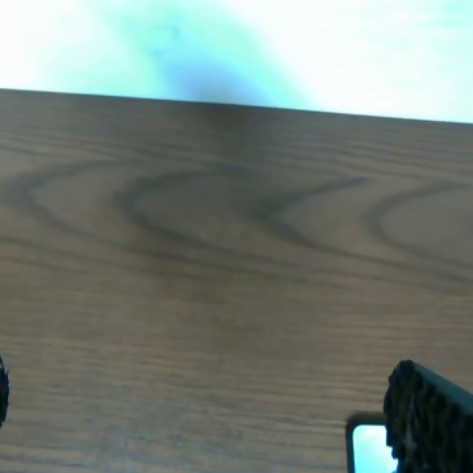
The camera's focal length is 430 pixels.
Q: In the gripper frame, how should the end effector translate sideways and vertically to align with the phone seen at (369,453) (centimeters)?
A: 11.6 centimeters right; 18.1 centimeters down
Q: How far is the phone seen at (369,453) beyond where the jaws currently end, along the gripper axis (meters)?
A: Roughly 0.119 meters
